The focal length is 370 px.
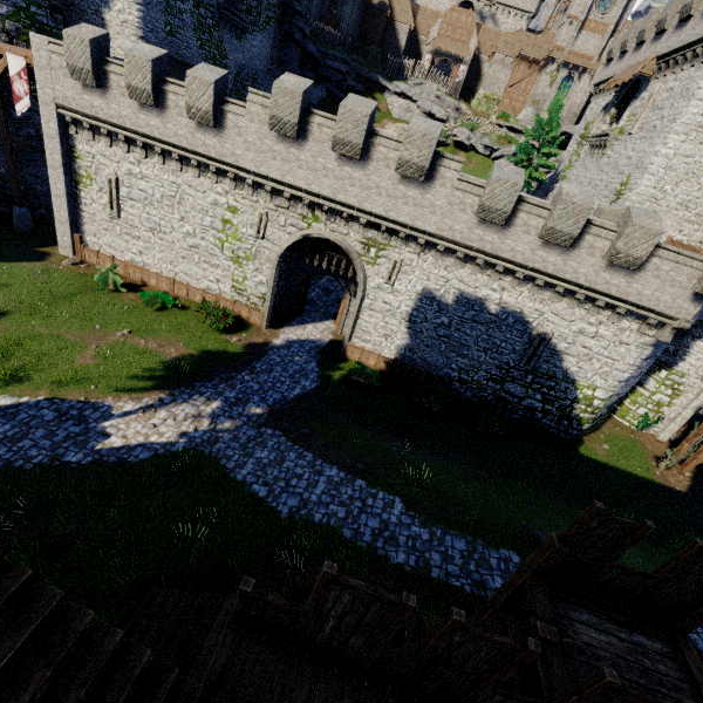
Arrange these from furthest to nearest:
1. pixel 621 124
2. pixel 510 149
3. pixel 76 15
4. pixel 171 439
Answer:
pixel 510 149, pixel 621 124, pixel 76 15, pixel 171 439

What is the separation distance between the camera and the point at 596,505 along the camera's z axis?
6759 millimetres

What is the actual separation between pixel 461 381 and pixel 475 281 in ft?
19.5

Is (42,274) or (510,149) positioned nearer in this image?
(42,274)

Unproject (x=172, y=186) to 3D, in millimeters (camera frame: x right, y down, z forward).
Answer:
(-9544, -8761, 20083)

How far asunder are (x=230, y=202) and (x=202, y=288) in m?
5.46

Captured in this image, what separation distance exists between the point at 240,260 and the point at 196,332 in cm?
469

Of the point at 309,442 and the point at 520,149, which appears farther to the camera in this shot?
the point at 520,149

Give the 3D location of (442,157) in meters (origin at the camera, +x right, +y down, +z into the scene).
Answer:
(3.92, -8.39, 16.42)

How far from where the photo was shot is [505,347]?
2024 centimetres

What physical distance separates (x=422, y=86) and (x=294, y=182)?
39998 millimetres

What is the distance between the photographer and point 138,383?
16.1 metres

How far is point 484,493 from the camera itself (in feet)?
49.6

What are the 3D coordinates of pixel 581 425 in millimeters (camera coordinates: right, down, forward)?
(13141, 4272, 21445)

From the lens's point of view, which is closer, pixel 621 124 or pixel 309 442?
pixel 309 442

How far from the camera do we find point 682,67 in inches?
860

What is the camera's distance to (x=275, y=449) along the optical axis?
14885 millimetres

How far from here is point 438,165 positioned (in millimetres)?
16522

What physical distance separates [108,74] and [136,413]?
15962 millimetres

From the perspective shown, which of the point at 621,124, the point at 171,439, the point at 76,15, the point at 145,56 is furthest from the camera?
the point at 621,124

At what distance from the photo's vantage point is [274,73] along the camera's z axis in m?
38.4

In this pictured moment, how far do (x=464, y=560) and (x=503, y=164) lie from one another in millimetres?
15663

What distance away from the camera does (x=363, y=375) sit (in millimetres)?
20704
